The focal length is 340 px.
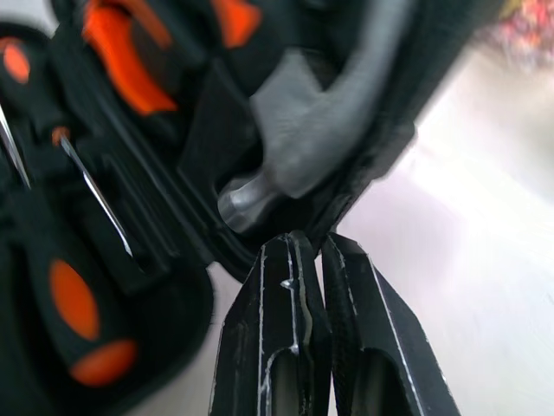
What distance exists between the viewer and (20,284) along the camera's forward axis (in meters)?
0.14

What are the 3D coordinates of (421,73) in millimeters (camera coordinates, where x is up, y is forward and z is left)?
(29, 71, -32)

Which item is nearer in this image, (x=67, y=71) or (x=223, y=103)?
(x=223, y=103)

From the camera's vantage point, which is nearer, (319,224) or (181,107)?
(319,224)

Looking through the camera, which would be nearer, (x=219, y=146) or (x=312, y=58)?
(x=312, y=58)

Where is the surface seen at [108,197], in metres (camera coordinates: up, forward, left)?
(0.006, 0.150, 0.072)

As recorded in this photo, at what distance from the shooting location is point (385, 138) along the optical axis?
0.269 feet

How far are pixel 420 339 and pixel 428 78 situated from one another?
2.06 inches

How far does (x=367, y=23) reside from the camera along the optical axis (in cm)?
7.2

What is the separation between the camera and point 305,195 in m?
0.10

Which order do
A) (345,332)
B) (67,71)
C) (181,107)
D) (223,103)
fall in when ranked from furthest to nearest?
(67,71)
(181,107)
(223,103)
(345,332)

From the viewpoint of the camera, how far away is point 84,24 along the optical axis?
141 mm

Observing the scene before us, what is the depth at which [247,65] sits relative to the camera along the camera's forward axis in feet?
0.32

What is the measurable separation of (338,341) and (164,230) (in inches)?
3.81

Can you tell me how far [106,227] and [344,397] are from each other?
13.1cm

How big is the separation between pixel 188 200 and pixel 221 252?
0.080 feet

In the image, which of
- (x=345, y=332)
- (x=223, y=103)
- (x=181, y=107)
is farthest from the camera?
(x=181, y=107)

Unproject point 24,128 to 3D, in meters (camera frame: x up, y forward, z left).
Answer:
(0.039, 0.161, 0.118)

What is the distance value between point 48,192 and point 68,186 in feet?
0.03

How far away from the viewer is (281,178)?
96 millimetres

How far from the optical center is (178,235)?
0.456ft

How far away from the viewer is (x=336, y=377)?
0.211ft

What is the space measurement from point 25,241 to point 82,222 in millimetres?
23
